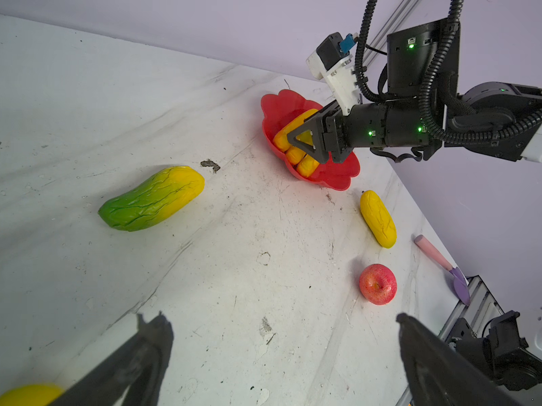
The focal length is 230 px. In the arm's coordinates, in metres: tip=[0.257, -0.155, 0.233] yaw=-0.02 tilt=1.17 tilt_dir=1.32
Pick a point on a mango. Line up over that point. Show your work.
Mango: at (135, 210)
Where the gripper would land: (188, 366)
Error right in the picture ≈ -0.097 m
Error up in the picture ≈ 0.132 m
Picture right, in the arm's axes = (cos(yaw), sin(yaw)) = (cos(-0.02), sin(-0.02)) = (1.000, -0.020)
Picture up, in the arm's axes = (-sin(yaw), cos(yaw)) = (0.020, 1.000)
Move = error right * picture right + error up * picture up = -0.097 * (1.000, -0.020) + 0.132 * (0.020, 1.000) = (-0.094, 0.134) m
New position = tip + move = (0.257, -0.155) + (-0.094, 0.134) = (0.163, -0.021) m
Length of the move = sqrt((-0.094)^2 + 0.134^2) = 0.164 m
Lined up to begin with (within 0.02 m)? 0.164 >= 0.02, so no
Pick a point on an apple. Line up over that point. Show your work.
Apple: at (377, 282)
Where the gripper would land: (188, 366)
Error right in the picture ≈ 0.268 m
Error up in the picture ≈ 0.110 m
Picture right, in the arm's axes = (cos(yaw), sin(yaw)) = (cos(-0.02), sin(-0.02)) = (1.000, -0.020)
Picture up, in the arm's axes = (-sin(yaw), cos(yaw)) = (0.020, 1.000)
Move = error right * picture right + error up * picture up = 0.268 * (1.000, -0.020) + 0.110 * (0.020, 1.000) = (0.270, 0.105) m
New position = tip + move = (0.257, -0.155) + (0.270, 0.105) = (0.527, -0.050) m
Length of the move = sqrt(0.270^2 + 0.105^2) = 0.290 m
Lined up to begin with (within 0.02 m)? 0.290 >= 0.02, so no
